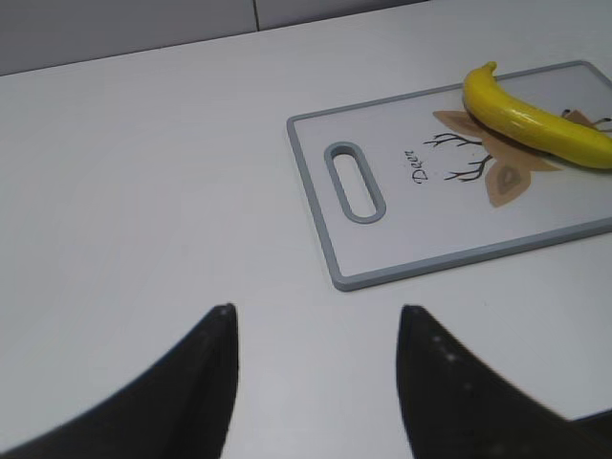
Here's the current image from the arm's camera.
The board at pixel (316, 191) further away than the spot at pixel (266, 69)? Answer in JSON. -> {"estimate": false}
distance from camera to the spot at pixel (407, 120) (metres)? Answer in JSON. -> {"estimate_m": 0.504}
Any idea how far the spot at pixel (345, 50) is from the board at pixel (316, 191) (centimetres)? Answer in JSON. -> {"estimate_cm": 25.4}
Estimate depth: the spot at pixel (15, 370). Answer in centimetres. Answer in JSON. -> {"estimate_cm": 35.9}
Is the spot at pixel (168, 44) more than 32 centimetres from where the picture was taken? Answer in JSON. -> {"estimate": true}
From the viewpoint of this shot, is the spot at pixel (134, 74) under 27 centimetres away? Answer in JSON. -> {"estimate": false}
